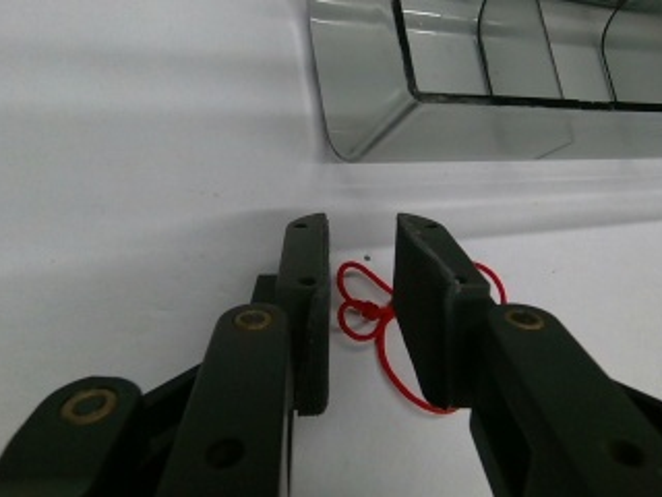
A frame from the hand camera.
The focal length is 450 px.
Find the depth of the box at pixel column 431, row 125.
9.5 cm.
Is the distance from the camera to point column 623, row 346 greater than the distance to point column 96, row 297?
Yes.
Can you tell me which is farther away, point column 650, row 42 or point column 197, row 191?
Point column 650, row 42.
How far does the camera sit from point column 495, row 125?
10.1 cm.
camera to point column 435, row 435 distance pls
11.9 cm.
